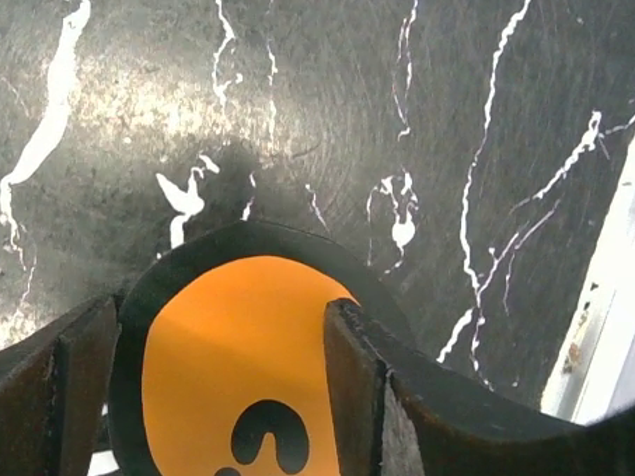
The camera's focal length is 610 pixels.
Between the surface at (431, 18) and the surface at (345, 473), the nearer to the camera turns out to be the surface at (345, 473).
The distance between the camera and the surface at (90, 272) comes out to 15 centimeters.
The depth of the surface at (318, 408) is 15 centimeters.
